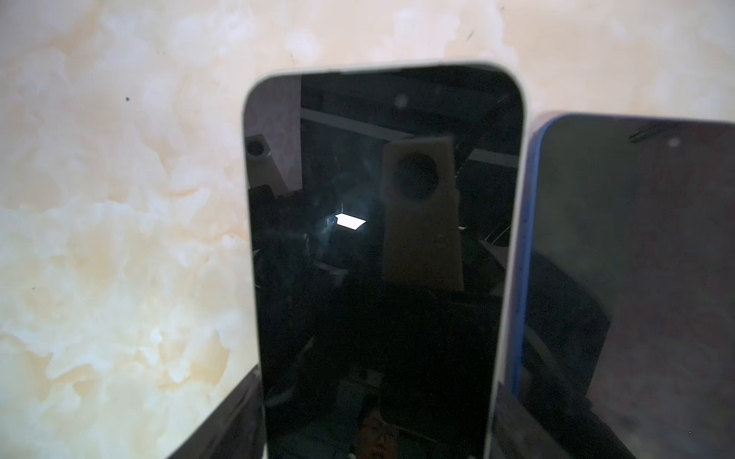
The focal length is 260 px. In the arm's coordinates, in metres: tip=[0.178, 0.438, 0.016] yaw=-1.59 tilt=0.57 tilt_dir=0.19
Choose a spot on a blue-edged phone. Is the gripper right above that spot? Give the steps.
Blue-edged phone: at (636, 278)
Spot straight below the gripper: (364, 367)
Gap right in the image ≈ 0.096 m
Gap up in the image ≈ 0.034 m
Image right, in the arm's axes = (cos(yaw), sin(yaw)) = (cos(-1.59), sin(-1.59)) = (-0.019, -1.000)
Image up, in the arm's axes = (-sin(yaw), cos(yaw)) = (1.000, -0.019)
Move = gap right × image right + gap up × image up = 0.096 × (-0.019, -1.000) + 0.034 × (1.000, -0.019) = (0.032, -0.097) m
New position = tip + move = (0.178, 0.438) + (0.032, -0.097) = (0.210, 0.341) m
Length of the move = √(0.032² + (-0.097)²) = 0.102 m
Lined up (within 0.02 m)? 0.102 ≥ 0.02, so no
